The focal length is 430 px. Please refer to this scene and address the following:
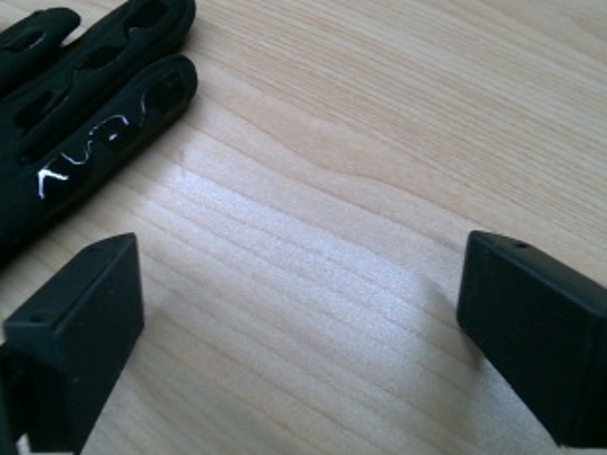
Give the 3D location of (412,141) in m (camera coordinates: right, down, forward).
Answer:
(0.033, -0.026, 0.134)

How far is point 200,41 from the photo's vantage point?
15.0 centimetres

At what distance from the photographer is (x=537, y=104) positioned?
0.478 ft

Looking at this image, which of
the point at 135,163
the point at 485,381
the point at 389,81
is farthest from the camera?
the point at 389,81

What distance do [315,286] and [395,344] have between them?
2.4 centimetres

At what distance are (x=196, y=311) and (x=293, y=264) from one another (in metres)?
0.03

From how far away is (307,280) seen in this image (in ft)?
0.36

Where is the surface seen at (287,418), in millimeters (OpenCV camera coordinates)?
(-4, 42, 93)

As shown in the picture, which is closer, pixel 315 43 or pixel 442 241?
pixel 442 241

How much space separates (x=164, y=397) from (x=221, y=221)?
0.05 meters

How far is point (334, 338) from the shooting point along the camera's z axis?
10.3 centimetres

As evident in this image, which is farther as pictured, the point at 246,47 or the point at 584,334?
the point at 246,47

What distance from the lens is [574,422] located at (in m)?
0.07

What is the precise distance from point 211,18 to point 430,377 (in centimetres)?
14.2

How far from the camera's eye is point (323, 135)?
5.23 inches

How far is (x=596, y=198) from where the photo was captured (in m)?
0.13

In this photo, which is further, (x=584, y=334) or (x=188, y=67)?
(x=188, y=67)

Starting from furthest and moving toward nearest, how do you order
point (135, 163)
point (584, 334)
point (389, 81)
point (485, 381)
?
point (389, 81)
point (135, 163)
point (485, 381)
point (584, 334)

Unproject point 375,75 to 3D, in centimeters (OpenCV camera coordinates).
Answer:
(2.4, -5.2, 14.8)

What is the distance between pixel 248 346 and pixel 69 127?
0.270 ft

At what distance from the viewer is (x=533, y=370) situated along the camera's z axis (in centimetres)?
7.5

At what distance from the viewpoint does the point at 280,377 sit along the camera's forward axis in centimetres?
9.7

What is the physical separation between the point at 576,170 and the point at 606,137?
1.9 cm
